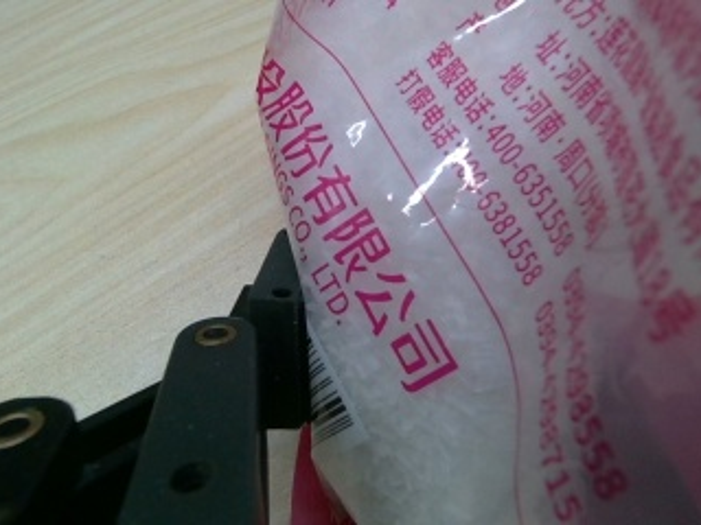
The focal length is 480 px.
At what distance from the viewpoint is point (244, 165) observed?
13.8 cm

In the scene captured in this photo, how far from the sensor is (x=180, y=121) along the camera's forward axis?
14.9 centimetres

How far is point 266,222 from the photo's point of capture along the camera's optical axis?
128 mm

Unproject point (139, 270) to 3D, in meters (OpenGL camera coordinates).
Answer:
(-0.054, -0.002, -0.123)

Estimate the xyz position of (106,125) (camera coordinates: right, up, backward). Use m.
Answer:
(-0.075, 0.042, -0.150)

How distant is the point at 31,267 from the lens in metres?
0.126

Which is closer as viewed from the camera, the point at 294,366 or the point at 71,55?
the point at 294,366

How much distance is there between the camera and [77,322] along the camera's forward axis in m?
0.117

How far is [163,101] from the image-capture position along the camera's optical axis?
15.4cm

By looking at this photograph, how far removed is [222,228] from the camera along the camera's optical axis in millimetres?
128

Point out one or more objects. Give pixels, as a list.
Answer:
- bag [522, 272]

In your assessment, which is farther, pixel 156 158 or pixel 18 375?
pixel 156 158

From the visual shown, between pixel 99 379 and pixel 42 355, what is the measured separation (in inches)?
0.64

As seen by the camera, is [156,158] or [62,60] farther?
[62,60]

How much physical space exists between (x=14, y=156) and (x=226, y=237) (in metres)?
0.076

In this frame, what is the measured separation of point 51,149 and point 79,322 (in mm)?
62

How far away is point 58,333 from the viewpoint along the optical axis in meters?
0.117
